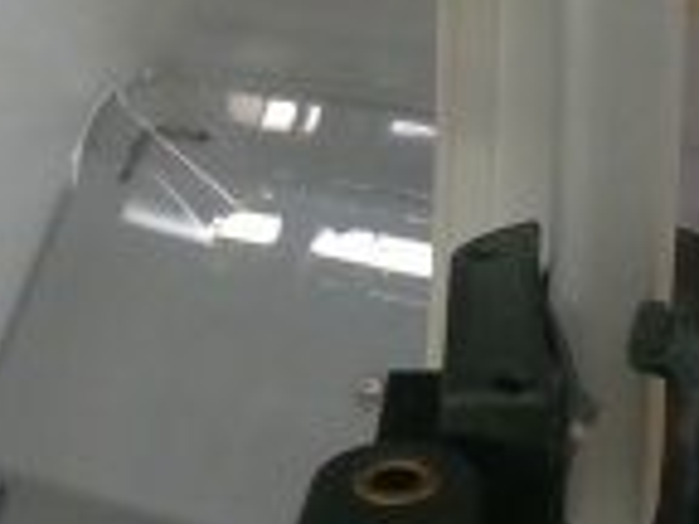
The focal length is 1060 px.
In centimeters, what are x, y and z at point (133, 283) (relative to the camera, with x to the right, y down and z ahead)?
(-5.9, 0.6, 30.6)

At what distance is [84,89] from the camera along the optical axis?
1.083 feet

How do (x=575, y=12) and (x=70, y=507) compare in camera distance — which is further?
(x=70, y=507)

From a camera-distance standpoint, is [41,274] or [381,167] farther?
[41,274]

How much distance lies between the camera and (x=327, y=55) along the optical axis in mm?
312

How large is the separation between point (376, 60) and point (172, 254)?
3.14 inches

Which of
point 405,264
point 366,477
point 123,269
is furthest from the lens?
point 123,269

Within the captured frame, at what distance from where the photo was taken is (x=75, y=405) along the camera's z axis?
298 mm

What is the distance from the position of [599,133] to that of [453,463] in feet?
0.10

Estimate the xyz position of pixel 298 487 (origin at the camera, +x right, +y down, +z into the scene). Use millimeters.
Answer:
(-12, 57, 268)

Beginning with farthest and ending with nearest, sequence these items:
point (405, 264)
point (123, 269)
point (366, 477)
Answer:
point (123, 269), point (405, 264), point (366, 477)

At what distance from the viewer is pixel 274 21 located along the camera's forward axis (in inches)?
12.69

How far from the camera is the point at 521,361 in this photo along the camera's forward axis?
8.3 cm

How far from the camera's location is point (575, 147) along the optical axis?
8.6 centimetres

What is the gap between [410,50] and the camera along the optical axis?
0.30 m

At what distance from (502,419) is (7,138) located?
0.25m

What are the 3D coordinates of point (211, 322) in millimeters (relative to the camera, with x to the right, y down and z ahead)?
(-36, 16, 293)

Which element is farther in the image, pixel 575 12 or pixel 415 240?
pixel 415 240

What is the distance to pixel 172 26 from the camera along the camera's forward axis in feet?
1.10

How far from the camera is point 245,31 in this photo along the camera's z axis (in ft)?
1.06

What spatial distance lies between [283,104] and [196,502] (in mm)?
114

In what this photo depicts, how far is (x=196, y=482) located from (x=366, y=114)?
110mm
